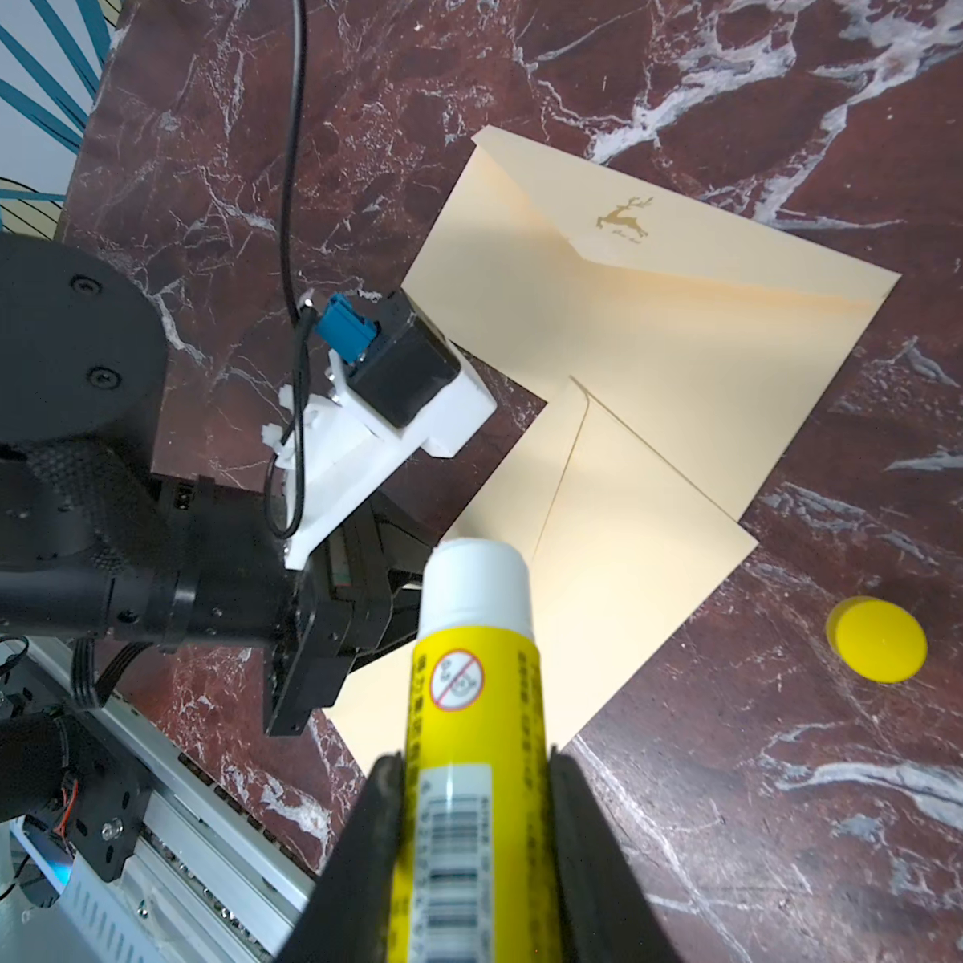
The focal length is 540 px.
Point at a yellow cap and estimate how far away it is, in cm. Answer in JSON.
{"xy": [877, 636], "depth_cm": 18.5}
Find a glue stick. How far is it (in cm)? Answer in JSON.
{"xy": [476, 880], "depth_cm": 6.8}
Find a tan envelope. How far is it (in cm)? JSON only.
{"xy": [577, 272], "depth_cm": 27.7}
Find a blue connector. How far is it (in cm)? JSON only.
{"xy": [347, 329], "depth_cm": 17.3}
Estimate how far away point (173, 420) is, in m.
0.411
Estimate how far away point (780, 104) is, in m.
0.243
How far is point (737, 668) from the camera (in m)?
0.223
